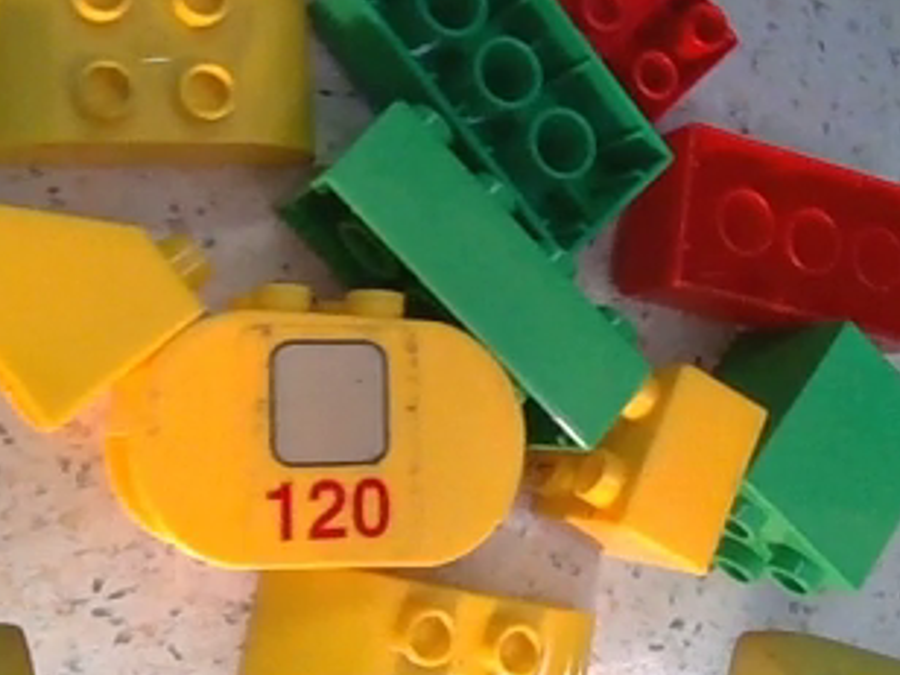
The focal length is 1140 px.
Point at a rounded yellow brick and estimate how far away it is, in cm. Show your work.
Location: (319, 433)
Edge pixels: (314, 314), (314, 568)
Size in pixels = 568 - 314 = 254 px
Actual size ~ 3.8 cm
Depth = focal length * actual size / size in pixels = 1140 * 3.8 / 254 = 17.1 cm
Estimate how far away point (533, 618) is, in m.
0.19
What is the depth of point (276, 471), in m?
0.17
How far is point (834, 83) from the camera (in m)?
0.25
